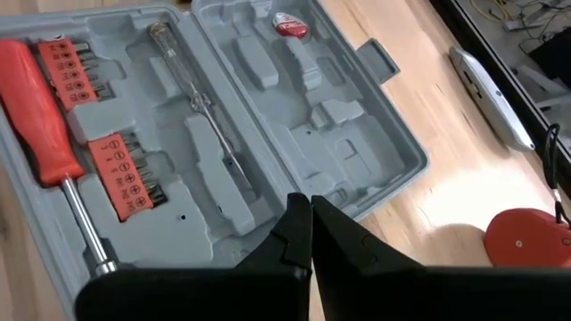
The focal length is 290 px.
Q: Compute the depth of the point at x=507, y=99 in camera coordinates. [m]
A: 0.363m
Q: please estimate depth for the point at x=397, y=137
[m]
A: 0.251m
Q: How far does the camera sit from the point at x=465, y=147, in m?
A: 0.311m
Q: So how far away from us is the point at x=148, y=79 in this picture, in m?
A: 0.196m
